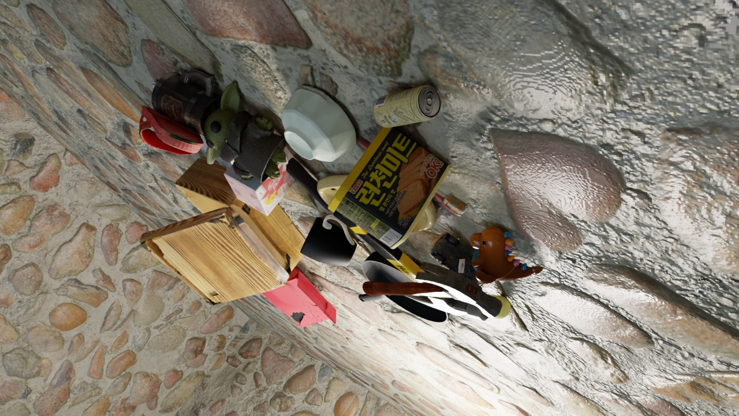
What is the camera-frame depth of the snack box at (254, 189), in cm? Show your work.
Opposite edges: (226, 179), (293, 179)
True size parallel to the image plane ≈ 12.8 cm
Size in pixels = 293 - 226 = 67 px
Focal length ≈ 530 px
Distance = focal length · true size / size in pixels = 530 · 12.8 / 67 = 101.3 cm
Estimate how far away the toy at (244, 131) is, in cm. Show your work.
Opposite edges: (215, 110), (275, 178)
True size parallel to the image plane ≈ 15.5 cm
Size in pixels = √((275 - 215)² + (178 - 110)²) = 91 px
Distance = focal length · true size / size in pixels = 530 · 15.5 / 91 = 90.3 cm
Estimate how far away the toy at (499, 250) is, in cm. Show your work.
Opposite edges: (473, 266), (542, 267)
True size parallel to the image plane ≈ 9.7 cm
Size in pixels = √((542 - 473)² + (267 - 266)²) = 69 px
Distance = focal length · true size / size in pixels = 530 · 9.7 / 69 = 74.5 cm
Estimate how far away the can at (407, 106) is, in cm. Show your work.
Opposite edges: (374, 116), (440, 98)
True size parallel to the image plane ≈ 7.8 cm
Size in pixels = √((440 - 374)² + (116 - 98)²) = 68 px
Distance = focal length · true size / size in pixels = 530 · 7.8 / 68 = 60.8 cm
